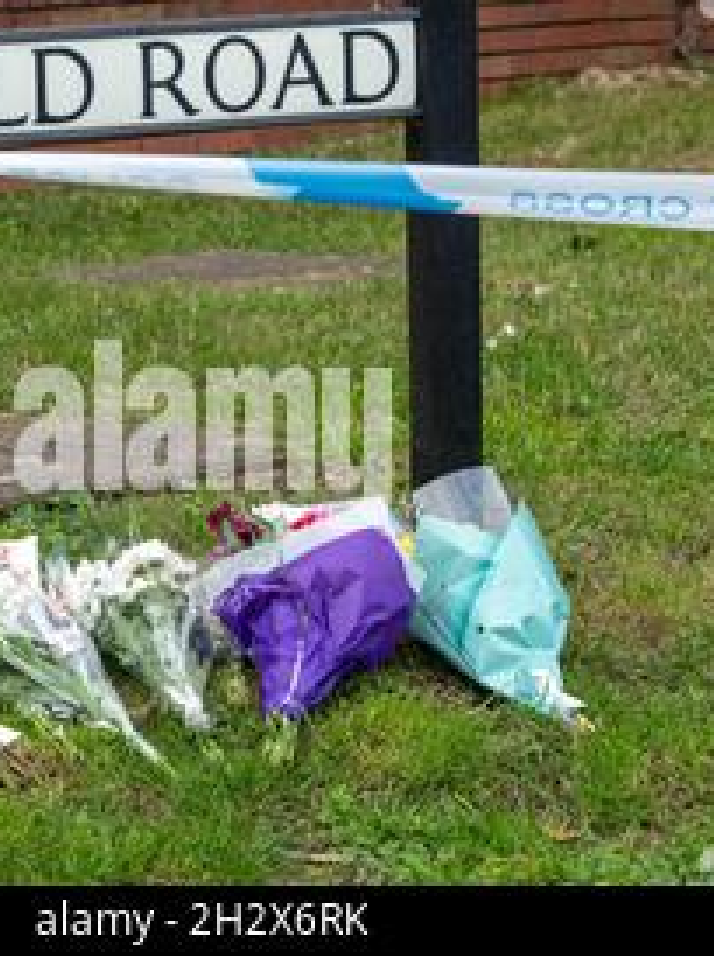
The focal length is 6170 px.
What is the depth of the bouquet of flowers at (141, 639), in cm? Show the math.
Endpoints: (80, 560), (209, 730)
Real span ~ 37.6 cm
Span in the image = sqrt((209 - 80)**2 + (730 - 560)**2) = 213 px
Depth = focal length * real span / span in the image = 6170 * 37.6 / 213 = 1089.2 cm
